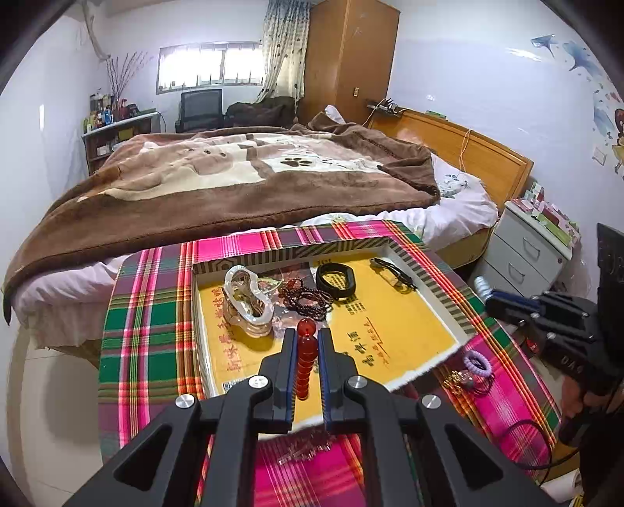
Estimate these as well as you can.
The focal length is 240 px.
<question>Okay, how far behind the plaid cloth at 144,320 does the dark clip at 396,271 sit?</question>
<answer>By about 10.1 centimetres.</answer>
<question>Which is farther out, the bed at 234,176 or the yellow-floored tray at 421,269?</question>
<answer>Farther: the bed</answer>
<question>Camera distance of the point at 279,95?</question>
<answer>I'd estimate 203.4 centimetres.</answer>
